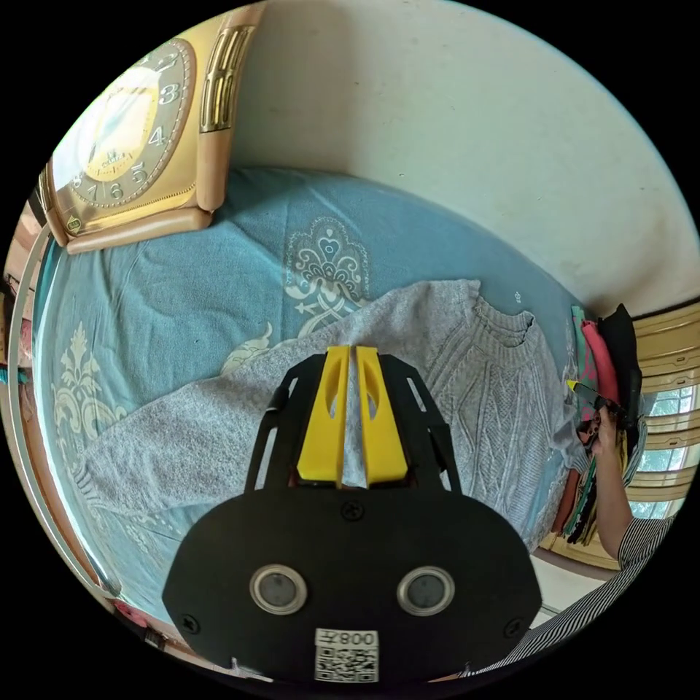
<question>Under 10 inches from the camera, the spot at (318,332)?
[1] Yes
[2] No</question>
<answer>1</answer>
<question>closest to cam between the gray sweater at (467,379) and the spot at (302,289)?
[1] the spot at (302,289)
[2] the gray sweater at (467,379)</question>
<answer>1</answer>
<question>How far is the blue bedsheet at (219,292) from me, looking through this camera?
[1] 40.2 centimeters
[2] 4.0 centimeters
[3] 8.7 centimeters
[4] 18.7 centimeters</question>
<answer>4</answer>
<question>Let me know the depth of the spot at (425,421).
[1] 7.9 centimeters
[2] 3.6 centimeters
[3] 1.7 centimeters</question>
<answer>1</answer>
